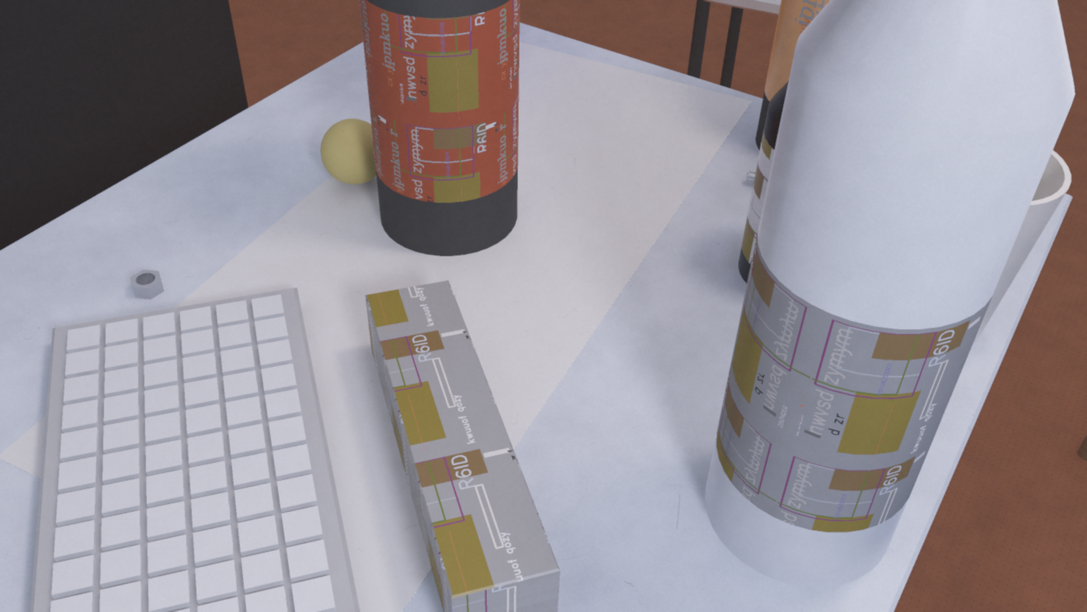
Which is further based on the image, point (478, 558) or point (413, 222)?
point (413, 222)

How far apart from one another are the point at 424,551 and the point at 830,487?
18.1 cm

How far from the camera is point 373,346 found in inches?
21.41

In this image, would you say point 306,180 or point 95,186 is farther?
point 95,186

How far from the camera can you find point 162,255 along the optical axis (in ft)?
2.03

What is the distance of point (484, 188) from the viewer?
0.60 meters

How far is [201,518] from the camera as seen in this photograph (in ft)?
1.48

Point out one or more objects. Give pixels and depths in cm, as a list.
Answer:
- ball (349, 151): 65.0 cm

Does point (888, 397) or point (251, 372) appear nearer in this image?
point (888, 397)

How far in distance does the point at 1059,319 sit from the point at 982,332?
1.59 metres

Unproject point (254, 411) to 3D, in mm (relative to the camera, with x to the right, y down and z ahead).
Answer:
(-142, 52, 501)

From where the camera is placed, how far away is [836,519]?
422 millimetres

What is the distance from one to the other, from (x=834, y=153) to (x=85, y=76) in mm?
847

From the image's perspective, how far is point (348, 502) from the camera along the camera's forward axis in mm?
481

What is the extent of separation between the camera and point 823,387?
1.240 feet

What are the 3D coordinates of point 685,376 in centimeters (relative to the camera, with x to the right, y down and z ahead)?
(7.7, 3.8, 55.2)

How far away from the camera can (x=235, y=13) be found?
114.22 inches

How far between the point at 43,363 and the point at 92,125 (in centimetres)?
52.1
